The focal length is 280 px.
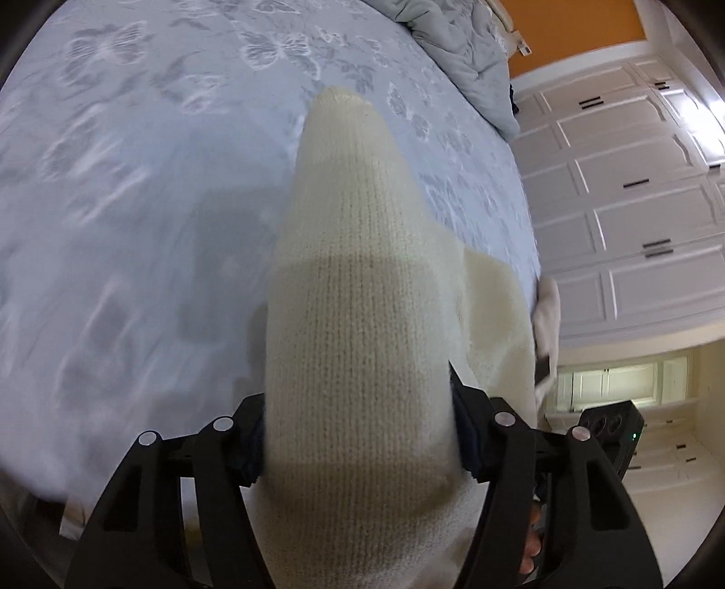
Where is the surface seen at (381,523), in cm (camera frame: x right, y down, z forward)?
(0.6, 6.7, 6.1)

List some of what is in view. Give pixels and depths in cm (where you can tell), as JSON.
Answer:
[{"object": "blue bedspread", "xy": [136, 181], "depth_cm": 15.9}, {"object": "grey duvet", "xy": [458, 50]}, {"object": "cream knitted garment", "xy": [358, 326], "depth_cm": 8.5}]

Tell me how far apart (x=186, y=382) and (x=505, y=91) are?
1.670 meters

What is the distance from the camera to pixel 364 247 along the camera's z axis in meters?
0.096

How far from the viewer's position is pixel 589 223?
1286mm

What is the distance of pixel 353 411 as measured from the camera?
7.5 cm

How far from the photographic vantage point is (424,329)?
0.092 meters

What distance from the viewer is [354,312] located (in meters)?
0.087

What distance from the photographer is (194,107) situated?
194 millimetres

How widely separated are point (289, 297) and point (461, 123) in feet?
2.777

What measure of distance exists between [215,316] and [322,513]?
6.98 inches

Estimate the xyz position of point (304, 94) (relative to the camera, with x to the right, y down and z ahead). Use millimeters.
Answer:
(-76, -266, 295)

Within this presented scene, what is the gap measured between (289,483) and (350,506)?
0.75 inches

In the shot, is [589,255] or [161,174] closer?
[161,174]

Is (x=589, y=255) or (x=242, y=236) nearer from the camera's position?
(x=242, y=236)

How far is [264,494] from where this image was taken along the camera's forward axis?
7.0cm

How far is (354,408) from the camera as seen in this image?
7.5 cm

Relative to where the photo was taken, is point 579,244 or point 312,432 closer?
point 312,432
